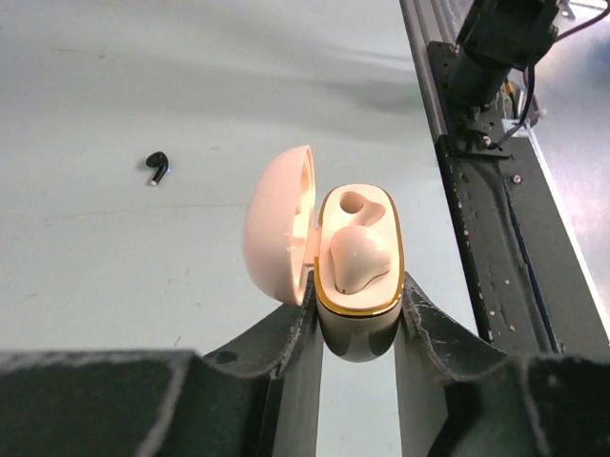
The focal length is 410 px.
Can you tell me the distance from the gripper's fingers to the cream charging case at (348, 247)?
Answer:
Looks like 5.3 centimetres.
